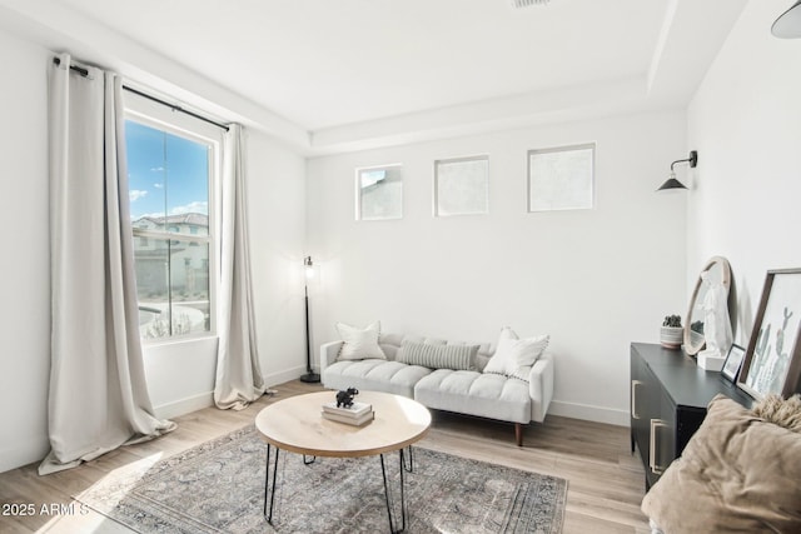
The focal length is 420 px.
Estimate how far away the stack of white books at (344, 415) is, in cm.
238.5
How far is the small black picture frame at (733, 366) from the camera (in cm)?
209.6
